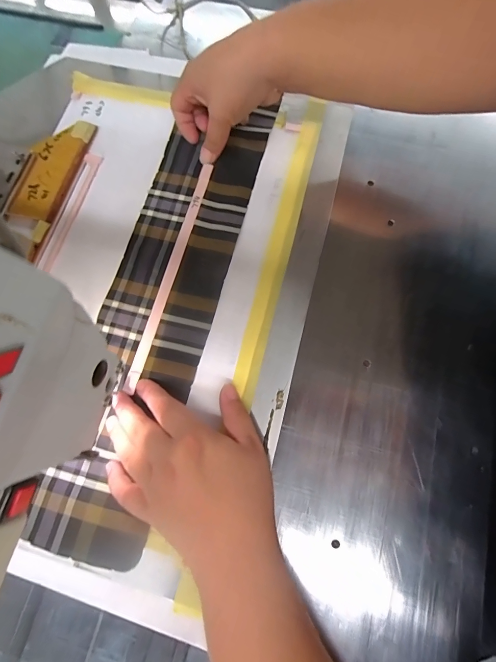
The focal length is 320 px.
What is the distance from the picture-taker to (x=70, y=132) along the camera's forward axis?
14.89 inches

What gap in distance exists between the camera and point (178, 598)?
0.262 meters

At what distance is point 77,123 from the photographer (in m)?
0.379

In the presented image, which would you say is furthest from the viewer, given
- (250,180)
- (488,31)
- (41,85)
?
(41,85)

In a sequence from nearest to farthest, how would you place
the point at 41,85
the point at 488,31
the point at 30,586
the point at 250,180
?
the point at 488,31 < the point at 30,586 < the point at 250,180 < the point at 41,85

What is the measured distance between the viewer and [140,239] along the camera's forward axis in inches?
13.73

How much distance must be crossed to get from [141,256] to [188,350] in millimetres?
118

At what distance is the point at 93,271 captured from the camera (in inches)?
13.21

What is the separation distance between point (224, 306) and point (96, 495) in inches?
8.27

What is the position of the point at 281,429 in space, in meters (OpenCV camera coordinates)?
(0.031, 0.092, 0.295)

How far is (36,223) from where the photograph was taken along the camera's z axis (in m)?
0.353

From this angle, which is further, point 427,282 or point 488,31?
point 427,282

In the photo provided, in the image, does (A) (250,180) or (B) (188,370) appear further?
(A) (250,180)

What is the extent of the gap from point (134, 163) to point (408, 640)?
53.5 cm

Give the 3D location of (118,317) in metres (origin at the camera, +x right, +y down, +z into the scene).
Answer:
(-0.133, -0.014, 0.325)

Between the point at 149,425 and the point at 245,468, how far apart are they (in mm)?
88

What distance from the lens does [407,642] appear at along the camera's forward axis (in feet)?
0.842

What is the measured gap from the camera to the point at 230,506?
251 millimetres

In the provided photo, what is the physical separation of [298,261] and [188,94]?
0.699 ft

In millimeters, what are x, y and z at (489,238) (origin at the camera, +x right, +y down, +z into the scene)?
(264, -101, 346)

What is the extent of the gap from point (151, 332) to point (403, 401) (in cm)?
25.5

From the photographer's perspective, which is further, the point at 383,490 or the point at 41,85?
the point at 41,85

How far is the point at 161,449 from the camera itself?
0.256m
